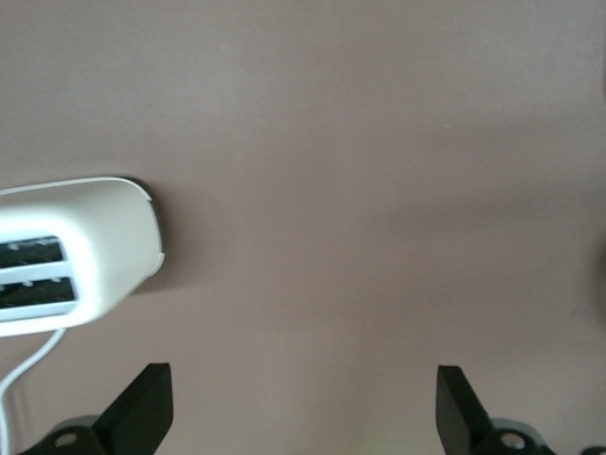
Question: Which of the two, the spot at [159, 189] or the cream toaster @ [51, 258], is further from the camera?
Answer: Farther: the spot at [159, 189]

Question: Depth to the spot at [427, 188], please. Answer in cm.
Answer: The depth is 55.8 cm.

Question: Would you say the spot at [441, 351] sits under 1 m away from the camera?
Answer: yes

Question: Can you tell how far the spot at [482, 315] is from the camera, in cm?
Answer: It's 59.8 cm away.

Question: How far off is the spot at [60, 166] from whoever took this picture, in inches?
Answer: Roughly 22.8 in from the viewpoint.

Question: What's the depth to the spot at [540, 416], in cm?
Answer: It's roughly 63.4 cm from the lens.

